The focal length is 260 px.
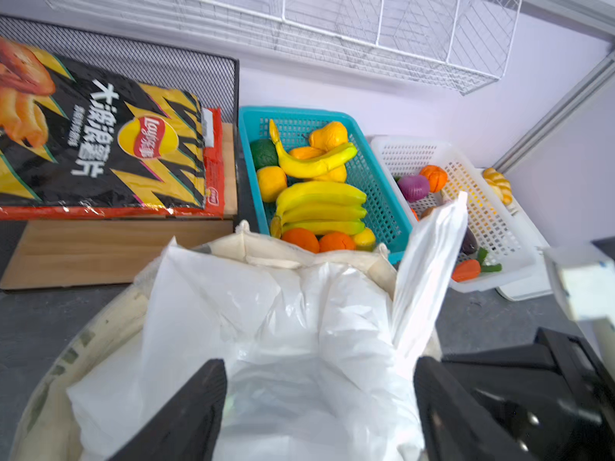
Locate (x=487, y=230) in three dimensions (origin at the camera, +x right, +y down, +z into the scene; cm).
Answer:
(41.1, 0.0, 57.7)

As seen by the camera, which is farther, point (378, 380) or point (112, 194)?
point (112, 194)

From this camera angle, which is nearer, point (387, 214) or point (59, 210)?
point (59, 210)

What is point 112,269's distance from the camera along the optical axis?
39.0 cm

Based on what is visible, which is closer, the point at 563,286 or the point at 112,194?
the point at 563,286

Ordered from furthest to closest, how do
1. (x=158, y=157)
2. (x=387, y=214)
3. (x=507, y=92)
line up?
(x=507, y=92) > (x=387, y=214) > (x=158, y=157)

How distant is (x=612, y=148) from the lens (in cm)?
57.5

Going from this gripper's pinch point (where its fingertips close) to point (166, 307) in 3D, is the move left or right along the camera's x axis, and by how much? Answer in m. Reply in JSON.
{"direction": "left", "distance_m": 0.091}

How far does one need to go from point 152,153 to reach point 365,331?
0.881 ft

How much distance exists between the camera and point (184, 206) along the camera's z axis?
0.856ft

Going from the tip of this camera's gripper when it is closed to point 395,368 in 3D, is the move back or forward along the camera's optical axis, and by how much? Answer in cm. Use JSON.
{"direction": "forward", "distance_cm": 7.6}

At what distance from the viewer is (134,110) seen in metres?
0.296

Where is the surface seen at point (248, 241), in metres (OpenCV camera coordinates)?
(-0.047, 0.008, 0.210)

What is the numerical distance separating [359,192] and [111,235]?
40.1cm

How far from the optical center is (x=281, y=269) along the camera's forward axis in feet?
0.705

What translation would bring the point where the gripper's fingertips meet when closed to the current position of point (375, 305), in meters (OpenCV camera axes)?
(0.050, 0.003, 0.099)

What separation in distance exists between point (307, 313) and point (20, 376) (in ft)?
1.210

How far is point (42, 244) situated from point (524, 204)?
3.594ft

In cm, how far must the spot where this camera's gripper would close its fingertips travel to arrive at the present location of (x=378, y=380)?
9.4

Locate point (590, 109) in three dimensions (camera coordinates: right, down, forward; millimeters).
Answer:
(697, -277, 609)

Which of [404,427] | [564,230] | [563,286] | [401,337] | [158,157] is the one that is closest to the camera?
[563,286]

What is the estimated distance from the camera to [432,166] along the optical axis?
647 millimetres

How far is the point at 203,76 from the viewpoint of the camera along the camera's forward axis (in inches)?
13.09

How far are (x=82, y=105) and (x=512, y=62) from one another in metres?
0.762

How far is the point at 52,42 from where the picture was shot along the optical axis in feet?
0.906

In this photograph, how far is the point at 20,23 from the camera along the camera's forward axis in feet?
0.865

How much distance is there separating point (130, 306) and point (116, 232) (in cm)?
29.5
